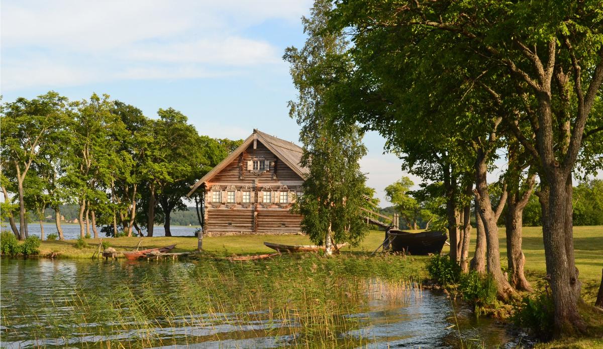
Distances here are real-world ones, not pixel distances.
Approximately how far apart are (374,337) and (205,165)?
47105 mm

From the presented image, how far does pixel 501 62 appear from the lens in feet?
44.7

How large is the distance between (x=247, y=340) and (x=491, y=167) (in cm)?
1263

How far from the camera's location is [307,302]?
16938 mm

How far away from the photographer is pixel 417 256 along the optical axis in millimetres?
31219

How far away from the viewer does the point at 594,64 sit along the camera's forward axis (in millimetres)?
14680

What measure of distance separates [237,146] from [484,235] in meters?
50.6

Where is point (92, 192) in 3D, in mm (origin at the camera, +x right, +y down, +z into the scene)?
(-18655, 1571, 48438)

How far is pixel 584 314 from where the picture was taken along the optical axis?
13000 mm

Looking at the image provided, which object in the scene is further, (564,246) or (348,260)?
(348,260)

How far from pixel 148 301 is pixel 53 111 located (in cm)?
3412

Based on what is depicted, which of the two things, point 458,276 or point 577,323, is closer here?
point 577,323

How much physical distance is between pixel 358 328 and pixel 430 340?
7.02 feet

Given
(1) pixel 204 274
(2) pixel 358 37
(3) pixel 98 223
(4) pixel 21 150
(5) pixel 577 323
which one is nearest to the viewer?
(5) pixel 577 323

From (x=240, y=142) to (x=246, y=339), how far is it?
5494 cm

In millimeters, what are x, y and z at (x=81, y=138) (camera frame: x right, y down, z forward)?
(-19764, -3245, 48625)

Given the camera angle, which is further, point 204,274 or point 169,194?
point 169,194

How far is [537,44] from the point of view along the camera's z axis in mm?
14242

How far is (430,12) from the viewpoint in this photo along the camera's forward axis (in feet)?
44.1

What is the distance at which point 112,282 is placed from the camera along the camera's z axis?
2238cm

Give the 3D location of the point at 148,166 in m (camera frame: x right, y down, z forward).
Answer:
(-14.78, -0.73, 52.38)

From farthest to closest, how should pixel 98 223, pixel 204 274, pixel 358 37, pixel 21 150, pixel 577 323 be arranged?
1. pixel 98 223
2. pixel 21 150
3. pixel 204 274
4. pixel 358 37
5. pixel 577 323

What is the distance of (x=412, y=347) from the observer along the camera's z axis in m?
13.6
